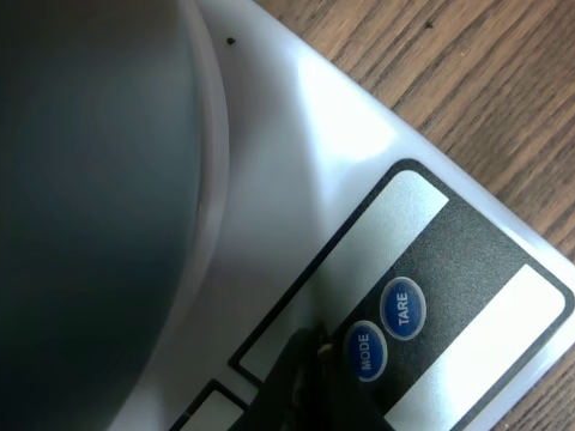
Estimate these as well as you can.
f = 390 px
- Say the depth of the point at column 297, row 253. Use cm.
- 9.5 cm
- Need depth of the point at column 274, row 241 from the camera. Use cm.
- 9.5 cm
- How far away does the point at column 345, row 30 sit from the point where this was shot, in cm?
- 11.2 cm
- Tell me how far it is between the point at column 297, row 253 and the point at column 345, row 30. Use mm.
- 67 mm
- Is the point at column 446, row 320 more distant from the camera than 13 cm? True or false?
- False
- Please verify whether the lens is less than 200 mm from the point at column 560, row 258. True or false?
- True
